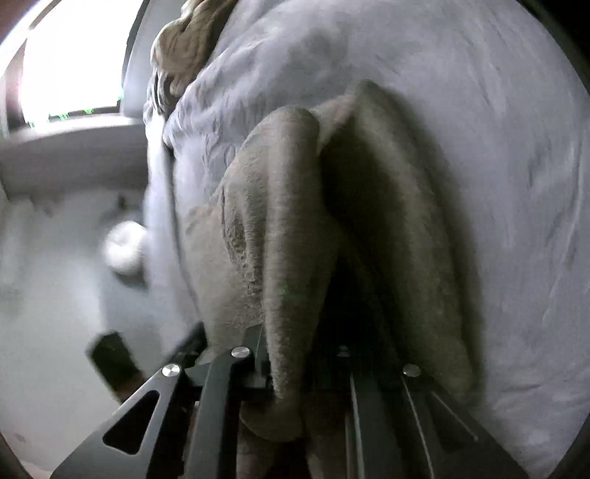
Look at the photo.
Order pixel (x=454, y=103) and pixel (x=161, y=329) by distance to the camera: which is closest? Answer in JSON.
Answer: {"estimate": "pixel (x=454, y=103)"}
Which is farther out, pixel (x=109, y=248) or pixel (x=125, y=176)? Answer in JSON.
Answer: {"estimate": "pixel (x=125, y=176)"}
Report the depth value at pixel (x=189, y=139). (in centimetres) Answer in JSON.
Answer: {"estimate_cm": 31.8}
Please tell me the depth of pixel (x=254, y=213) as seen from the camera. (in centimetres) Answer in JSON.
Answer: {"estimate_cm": 9.3}
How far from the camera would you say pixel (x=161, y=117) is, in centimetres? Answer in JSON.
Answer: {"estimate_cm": 64.7}
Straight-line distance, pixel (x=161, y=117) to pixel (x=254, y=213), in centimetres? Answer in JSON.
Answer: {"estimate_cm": 88.1}
